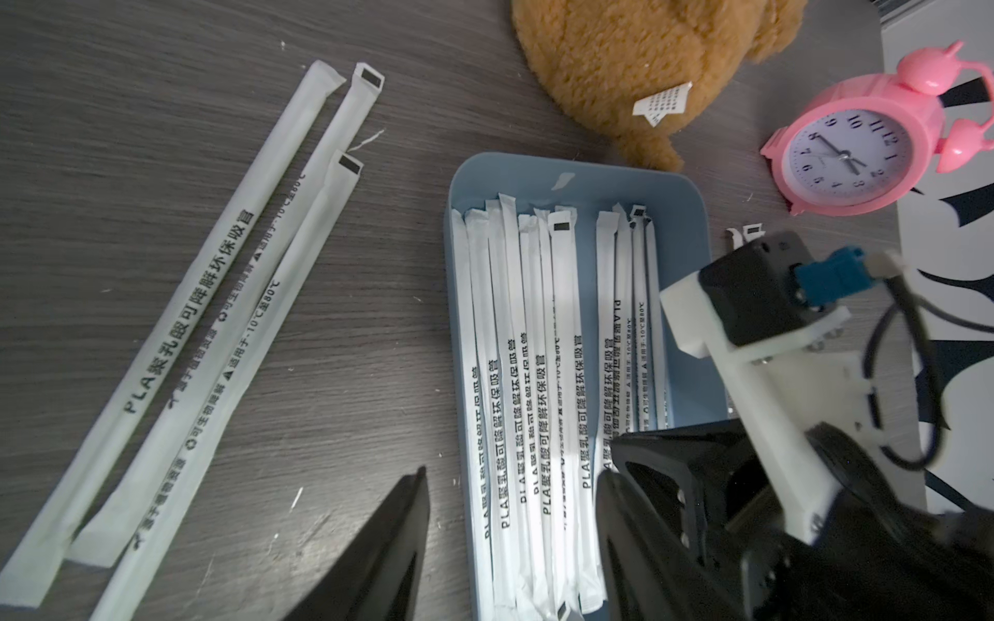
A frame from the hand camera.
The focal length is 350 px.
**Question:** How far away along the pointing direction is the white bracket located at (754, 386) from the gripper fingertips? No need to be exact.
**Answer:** 0.03 m

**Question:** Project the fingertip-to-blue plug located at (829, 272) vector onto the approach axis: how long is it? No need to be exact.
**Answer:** 0.04 m

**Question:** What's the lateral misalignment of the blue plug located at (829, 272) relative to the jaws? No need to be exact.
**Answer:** Right 0.11 m

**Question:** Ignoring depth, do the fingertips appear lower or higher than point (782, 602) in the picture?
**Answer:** Higher

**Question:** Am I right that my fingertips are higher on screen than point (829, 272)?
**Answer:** No

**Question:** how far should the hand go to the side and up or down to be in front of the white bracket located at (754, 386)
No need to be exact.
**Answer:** Right 0.09 m, then up 0.01 m

